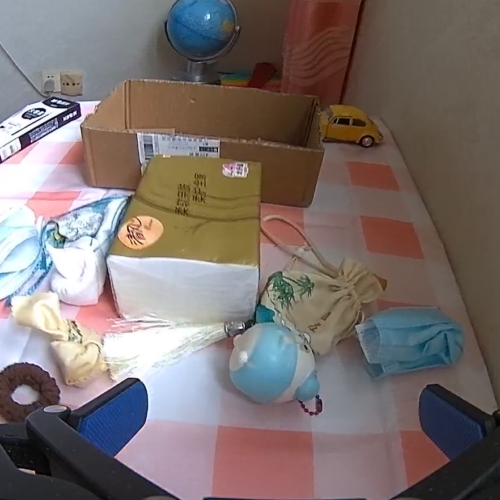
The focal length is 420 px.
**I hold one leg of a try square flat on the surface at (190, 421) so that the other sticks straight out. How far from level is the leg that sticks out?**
90°

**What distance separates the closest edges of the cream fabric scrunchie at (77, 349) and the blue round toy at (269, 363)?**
7.7 centimeters

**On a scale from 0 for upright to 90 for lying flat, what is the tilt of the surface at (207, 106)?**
5°

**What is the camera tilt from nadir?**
50°

